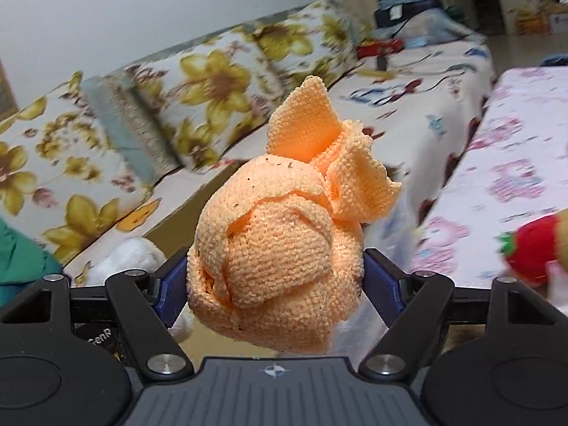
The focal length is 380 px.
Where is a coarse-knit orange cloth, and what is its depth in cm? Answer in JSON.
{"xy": [275, 258], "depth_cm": 10.0}
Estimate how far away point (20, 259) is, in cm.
51.0
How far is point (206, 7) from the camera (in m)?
1.22
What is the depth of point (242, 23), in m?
1.21
